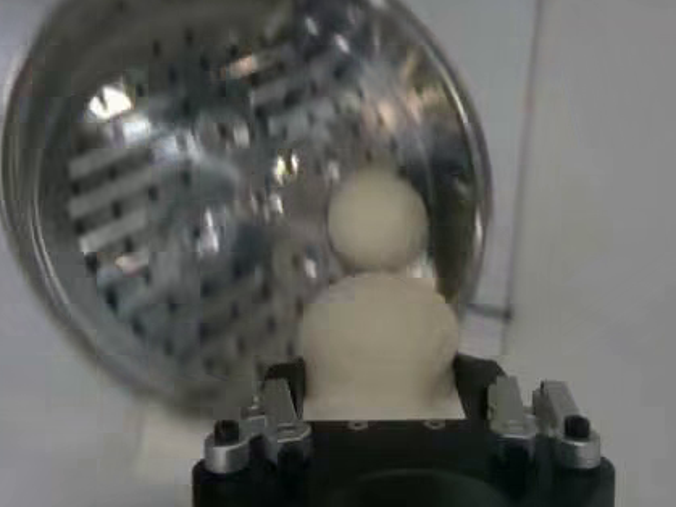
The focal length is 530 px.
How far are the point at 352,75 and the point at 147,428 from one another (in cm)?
28.2

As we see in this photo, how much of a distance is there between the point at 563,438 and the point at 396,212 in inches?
9.46

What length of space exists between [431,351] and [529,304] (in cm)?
41.7

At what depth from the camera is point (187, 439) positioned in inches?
11.80

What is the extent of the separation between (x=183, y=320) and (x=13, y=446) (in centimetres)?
21.4

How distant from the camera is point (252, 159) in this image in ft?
1.261

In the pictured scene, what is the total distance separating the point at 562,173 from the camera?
60.0 cm

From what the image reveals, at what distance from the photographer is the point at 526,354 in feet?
1.937

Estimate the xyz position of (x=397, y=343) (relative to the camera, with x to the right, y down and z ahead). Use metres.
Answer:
(0.026, 0.038, 0.227)

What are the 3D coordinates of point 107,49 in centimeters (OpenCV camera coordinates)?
(-15.0, -13.3, 34.9)

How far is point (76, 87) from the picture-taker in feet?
1.128

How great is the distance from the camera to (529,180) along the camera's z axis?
64.5 centimetres

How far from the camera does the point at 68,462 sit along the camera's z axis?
1.478 feet

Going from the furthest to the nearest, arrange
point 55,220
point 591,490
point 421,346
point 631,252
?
point 631,252 > point 55,220 > point 421,346 > point 591,490

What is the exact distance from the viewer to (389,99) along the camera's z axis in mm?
404

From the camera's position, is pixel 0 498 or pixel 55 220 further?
pixel 0 498

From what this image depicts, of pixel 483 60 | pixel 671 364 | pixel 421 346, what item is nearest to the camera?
pixel 421 346

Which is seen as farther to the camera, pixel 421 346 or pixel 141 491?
pixel 141 491

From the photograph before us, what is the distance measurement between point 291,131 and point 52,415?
0.309m

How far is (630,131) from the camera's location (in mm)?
522

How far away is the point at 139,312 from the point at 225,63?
0.611 feet

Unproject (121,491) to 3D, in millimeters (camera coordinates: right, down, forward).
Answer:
(-185, 203, 461)

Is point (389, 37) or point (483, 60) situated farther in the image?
point (483, 60)
